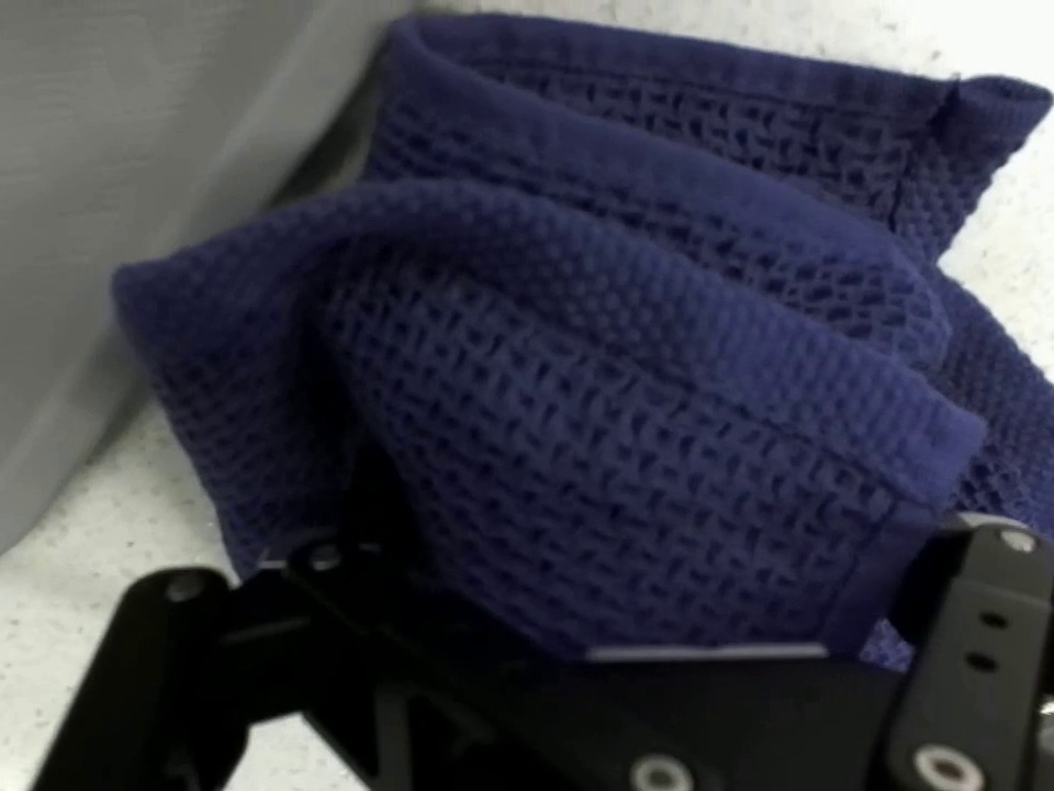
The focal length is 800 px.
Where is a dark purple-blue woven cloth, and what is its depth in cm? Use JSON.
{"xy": [616, 305], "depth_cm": 11.0}
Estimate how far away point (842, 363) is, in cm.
11.0
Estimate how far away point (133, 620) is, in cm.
10.0
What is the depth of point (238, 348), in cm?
12.7
